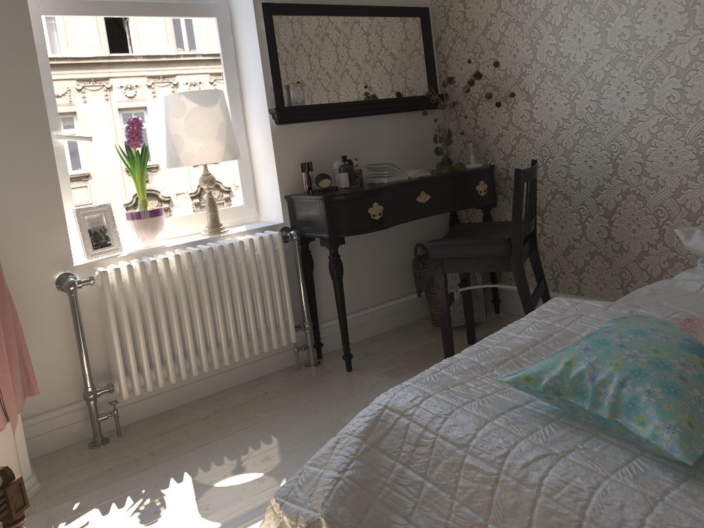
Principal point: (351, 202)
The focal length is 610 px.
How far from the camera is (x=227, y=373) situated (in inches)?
109

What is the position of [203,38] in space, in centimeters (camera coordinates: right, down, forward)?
(-72, -80, 296)

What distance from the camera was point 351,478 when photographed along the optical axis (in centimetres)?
120

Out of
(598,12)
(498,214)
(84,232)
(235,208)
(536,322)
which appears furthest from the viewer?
(498,214)

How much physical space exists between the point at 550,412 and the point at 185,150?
197cm

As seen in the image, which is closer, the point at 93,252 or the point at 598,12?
the point at 93,252

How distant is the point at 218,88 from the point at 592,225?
192 centimetres

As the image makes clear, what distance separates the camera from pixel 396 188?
284 cm

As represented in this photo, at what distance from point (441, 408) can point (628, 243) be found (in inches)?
73.1

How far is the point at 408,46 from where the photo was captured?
11.0 ft

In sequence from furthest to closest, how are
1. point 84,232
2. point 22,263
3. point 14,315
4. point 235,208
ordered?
point 235,208 > point 84,232 > point 22,263 > point 14,315

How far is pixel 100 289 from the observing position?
2379mm

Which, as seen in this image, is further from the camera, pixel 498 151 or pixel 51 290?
pixel 498 151

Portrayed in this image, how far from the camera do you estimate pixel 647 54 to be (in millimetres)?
2502

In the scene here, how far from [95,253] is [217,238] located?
52cm

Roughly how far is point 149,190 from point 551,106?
194 cm

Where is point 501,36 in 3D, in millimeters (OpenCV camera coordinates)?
(762, -847, 3092)

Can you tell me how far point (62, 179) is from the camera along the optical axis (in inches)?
102

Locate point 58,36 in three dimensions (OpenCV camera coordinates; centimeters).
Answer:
(-125, -71, 259)

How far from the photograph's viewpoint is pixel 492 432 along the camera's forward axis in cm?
108

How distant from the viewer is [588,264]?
2.89 meters

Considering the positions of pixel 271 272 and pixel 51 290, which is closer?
pixel 51 290

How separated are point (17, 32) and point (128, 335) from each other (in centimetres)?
122
